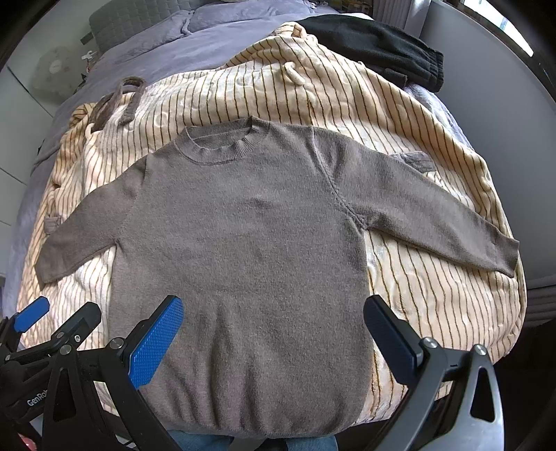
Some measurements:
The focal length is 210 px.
**Question:** Give the depth of the point at x=237, y=197 relative to the camera.
**Answer:** The point at x=237, y=197 sits about 0.30 m away.

**Question:** quick check: the point at x=127, y=172 or the point at x=262, y=311 closer to cam?
**Answer:** The point at x=262, y=311, by the look of it.

**Question:** What's farther from the viewpoint: the point at x=181, y=103 or the point at x=153, y=298?
**Answer:** The point at x=181, y=103 is the more distant one.

